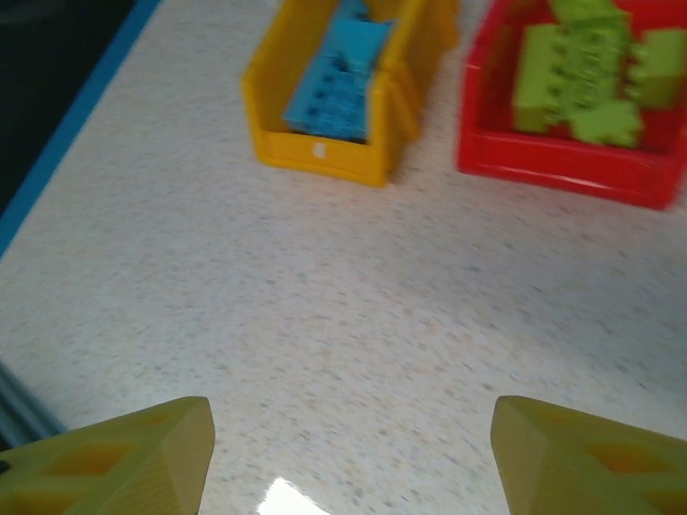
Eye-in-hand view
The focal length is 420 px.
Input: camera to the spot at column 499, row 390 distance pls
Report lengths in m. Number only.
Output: 0.245
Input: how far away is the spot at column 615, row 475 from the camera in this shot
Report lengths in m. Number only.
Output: 0.059
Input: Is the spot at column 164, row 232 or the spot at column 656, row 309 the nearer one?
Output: spot at column 656, row 309
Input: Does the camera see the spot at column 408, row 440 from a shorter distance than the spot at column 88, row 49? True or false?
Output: True
